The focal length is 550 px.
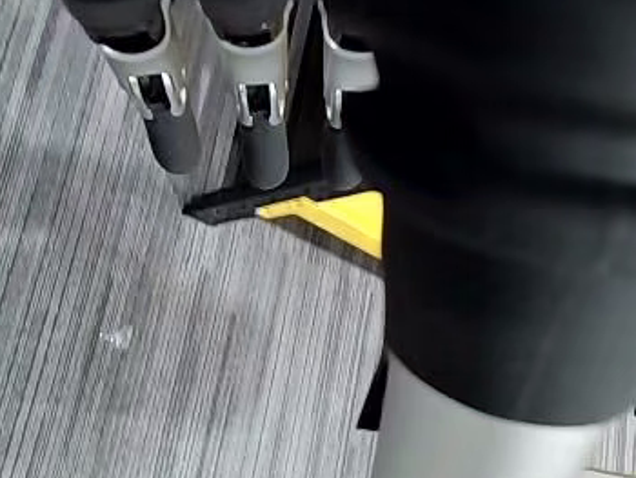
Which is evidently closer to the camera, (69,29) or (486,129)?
(486,129)

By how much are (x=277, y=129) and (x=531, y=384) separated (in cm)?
12.1

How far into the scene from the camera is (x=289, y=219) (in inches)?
33.59

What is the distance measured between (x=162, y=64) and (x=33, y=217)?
55.7 centimetres

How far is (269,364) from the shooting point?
78.2cm

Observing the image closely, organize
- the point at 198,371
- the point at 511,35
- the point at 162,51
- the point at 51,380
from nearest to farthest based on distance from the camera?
the point at 511,35, the point at 162,51, the point at 51,380, the point at 198,371

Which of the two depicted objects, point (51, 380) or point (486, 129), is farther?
point (51, 380)

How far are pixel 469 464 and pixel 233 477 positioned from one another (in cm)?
70.5

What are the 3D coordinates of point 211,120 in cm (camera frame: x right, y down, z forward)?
(-14.6, -16.0, 78.7)

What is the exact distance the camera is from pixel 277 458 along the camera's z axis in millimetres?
761

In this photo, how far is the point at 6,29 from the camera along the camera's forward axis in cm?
62.5

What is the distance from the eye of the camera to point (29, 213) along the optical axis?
614 millimetres

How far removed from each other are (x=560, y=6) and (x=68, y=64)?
0.702m

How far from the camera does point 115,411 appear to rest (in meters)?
0.626

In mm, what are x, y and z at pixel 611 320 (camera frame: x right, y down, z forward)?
(39, 11, 70)

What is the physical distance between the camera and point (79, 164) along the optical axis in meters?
0.660

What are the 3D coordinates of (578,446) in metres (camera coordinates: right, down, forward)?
(0.041, 0.033, 0.082)

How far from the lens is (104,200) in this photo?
67.4 cm

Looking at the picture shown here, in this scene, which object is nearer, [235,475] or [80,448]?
[80,448]

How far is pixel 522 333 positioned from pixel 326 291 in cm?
80.6

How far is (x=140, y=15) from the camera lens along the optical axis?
0.099m

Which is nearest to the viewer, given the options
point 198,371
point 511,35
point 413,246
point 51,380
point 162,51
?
point 511,35

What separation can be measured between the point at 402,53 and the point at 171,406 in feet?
2.222
